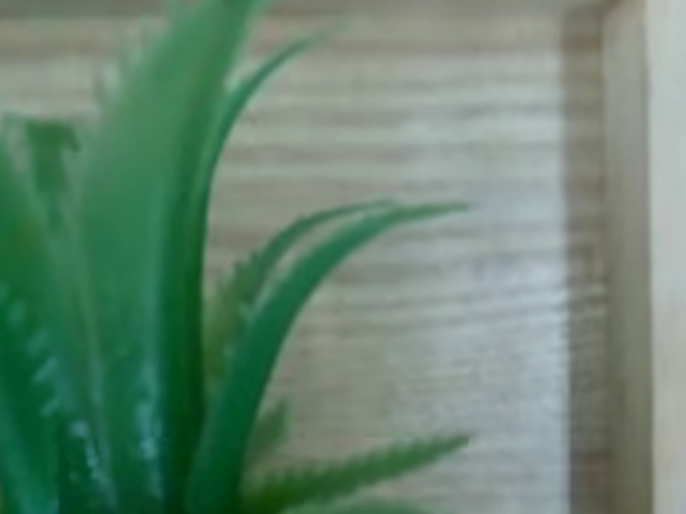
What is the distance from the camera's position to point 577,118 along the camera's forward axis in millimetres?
146

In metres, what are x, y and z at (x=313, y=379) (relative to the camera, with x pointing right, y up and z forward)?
(-0.004, -0.018, 0.140)

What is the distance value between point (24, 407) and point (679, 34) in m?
0.094

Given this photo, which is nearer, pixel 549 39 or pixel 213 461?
pixel 213 461

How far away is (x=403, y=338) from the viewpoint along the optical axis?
0.142 m

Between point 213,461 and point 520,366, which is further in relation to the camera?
point 520,366

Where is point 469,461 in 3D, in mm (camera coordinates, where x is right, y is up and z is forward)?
(18, -30, 141)

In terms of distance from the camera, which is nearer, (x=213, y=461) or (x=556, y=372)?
(x=213, y=461)

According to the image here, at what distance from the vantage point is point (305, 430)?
0.139 metres

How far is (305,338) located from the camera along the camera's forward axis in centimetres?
14.0

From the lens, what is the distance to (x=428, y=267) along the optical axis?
5.63 inches

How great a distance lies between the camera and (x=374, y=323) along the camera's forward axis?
14.2 centimetres

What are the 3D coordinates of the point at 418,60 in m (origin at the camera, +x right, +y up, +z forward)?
(0.010, 0.027, 0.145)

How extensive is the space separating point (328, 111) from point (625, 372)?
0.055m

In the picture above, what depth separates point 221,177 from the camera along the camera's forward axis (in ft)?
0.462

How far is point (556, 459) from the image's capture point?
142mm

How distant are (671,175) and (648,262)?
0.011 meters

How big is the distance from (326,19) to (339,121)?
0.54 inches

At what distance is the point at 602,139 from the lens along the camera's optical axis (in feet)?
0.478
